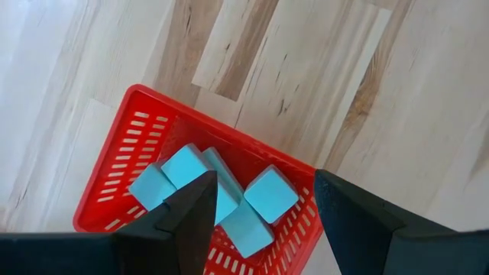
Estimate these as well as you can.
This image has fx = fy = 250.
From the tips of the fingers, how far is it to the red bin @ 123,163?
13 centimetres

